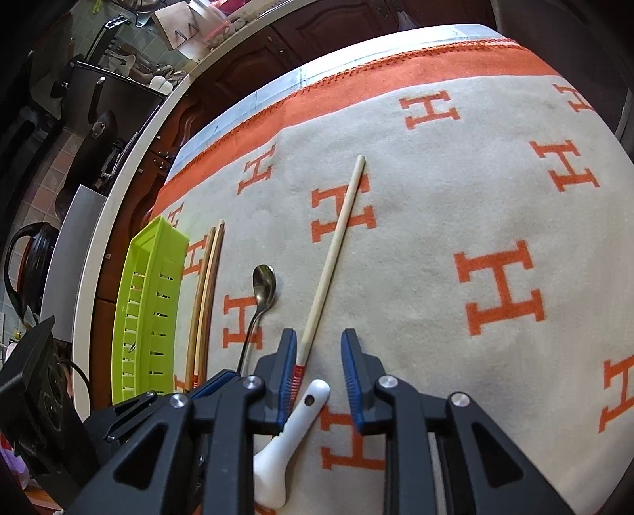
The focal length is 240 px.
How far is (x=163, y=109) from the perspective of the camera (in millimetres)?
484

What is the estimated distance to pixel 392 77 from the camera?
0.178m

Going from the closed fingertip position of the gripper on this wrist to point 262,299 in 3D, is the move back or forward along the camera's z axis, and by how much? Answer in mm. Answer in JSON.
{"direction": "forward", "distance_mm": 36}

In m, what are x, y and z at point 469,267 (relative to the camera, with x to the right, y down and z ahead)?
(0.080, -0.003, 0.110)

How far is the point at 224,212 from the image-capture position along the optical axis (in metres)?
0.232

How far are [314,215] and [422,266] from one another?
3.33 inches

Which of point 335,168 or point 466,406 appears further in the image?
point 335,168

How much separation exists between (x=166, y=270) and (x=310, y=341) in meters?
0.184

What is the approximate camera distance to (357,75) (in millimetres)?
204

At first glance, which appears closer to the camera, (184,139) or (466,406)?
(466,406)

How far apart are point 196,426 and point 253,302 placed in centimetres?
11.7

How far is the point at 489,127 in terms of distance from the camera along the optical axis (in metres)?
0.119

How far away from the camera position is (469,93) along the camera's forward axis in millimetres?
132

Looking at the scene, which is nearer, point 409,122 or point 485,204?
point 485,204

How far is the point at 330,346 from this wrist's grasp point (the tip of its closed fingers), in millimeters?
11

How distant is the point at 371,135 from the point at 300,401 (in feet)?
0.648

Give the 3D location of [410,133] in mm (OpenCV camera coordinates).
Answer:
(69, -105, 150)

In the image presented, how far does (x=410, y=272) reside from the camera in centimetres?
12.6

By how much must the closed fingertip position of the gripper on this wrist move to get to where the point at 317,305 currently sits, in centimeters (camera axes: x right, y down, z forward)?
(-0.2, -1.7, 1.5)

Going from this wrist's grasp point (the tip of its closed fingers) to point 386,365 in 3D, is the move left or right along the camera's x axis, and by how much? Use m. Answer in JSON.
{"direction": "right", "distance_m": 0.034}

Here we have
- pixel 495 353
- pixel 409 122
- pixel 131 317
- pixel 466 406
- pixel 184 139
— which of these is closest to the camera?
pixel 466 406

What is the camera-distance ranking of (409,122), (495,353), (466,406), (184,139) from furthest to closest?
(184,139)
(409,122)
(495,353)
(466,406)

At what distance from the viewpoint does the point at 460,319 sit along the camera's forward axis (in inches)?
4.14

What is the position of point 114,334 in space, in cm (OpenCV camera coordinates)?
(-27.1, 8.2, 23.0)

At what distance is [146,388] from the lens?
173 mm

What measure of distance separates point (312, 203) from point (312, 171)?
33 mm

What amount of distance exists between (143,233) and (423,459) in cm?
34.9
